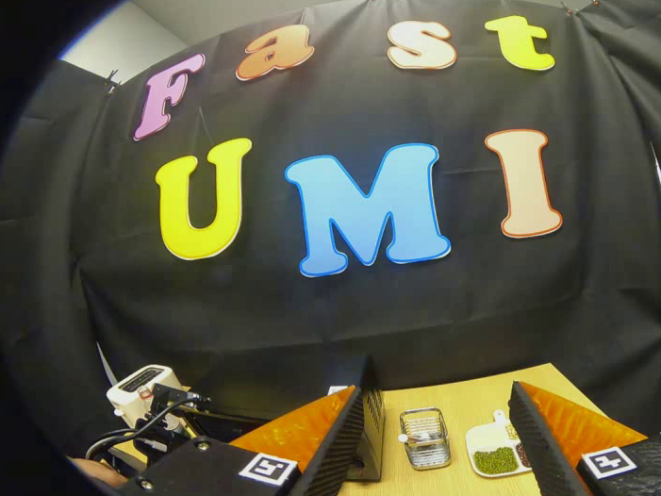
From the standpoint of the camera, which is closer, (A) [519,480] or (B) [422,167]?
(A) [519,480]

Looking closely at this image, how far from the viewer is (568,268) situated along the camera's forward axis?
545 millimetres

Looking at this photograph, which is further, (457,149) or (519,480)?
(457,149)

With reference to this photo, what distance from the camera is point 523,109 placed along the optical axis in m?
0.559

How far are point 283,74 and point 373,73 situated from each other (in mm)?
242

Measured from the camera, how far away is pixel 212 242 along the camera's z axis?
0.721m

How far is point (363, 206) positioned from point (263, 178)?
256 millimetres

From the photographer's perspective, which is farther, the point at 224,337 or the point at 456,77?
the point at 224,337

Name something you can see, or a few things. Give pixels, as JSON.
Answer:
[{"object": "wire basket", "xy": [425, 437]}, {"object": "oven", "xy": [370, 432]}]

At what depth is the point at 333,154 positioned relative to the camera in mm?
666

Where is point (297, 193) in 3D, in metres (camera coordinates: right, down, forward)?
(-0.081, -0.139, 0.686)

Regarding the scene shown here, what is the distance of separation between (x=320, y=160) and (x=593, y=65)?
83.2cm

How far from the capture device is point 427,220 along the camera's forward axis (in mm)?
627

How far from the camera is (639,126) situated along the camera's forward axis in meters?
0.394

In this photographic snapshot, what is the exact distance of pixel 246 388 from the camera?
0.463 metres

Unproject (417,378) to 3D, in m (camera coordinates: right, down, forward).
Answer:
(0.188, 0.353, 0.632)

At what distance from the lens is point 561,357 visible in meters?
0.541

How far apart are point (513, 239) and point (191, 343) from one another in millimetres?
881
